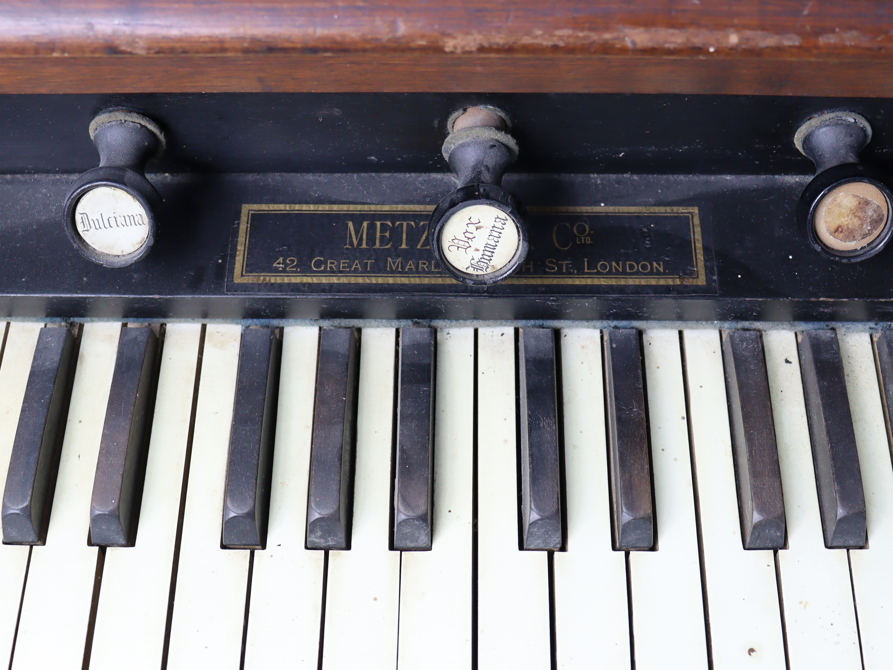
[request] How long is the black nameplate strip seen at 414,257 in actual size?
a. 281 mm
b. 482 mm
c. 95 mm
d. 164 mm
[reply] d. 164 mm
[request] Edge to edge, how wide is the round ivory disc seen at 479,238?
a. 26 mm
b. 50 mm
[reply] a. 26 mm
[request] Depth estimate for the black nameplate strip seen at 414,257, please.
a. 1196 mm
b. 411 mm
c. 701 mm
[reply] b. 411 mm
